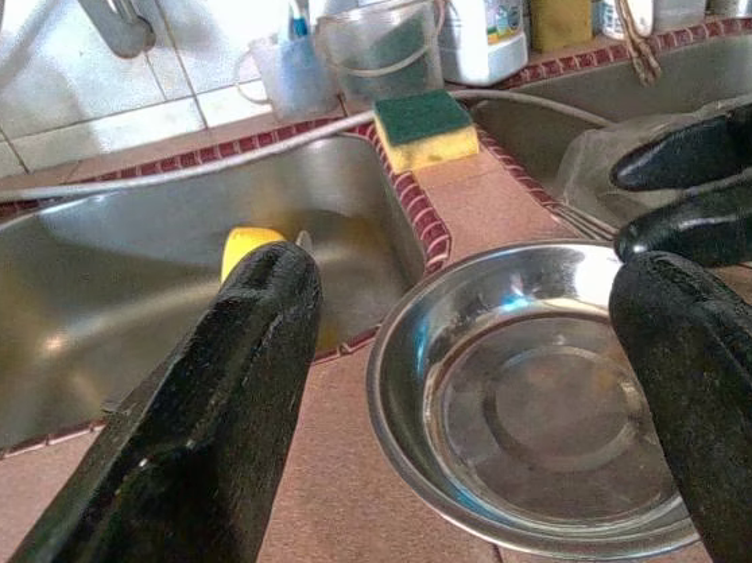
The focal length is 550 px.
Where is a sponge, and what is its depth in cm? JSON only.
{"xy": [425, 128], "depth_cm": 40.9}
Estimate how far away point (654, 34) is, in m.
0.59
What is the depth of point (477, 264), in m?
0.26
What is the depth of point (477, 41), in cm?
51.4
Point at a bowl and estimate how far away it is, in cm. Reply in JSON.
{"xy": [511, 415], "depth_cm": 21.4}
